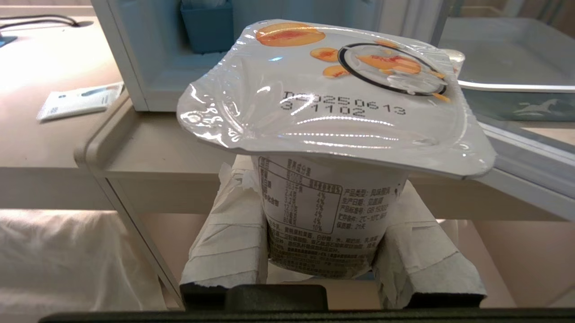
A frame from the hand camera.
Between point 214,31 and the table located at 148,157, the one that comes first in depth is the table located at 148,157.
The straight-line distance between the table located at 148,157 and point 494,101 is 0.519 meters.
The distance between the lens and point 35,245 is 0.711 meters.
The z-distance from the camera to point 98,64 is 0.631 meters.
